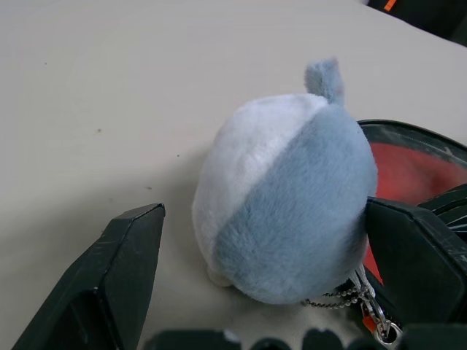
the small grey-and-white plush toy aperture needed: 2.6 in
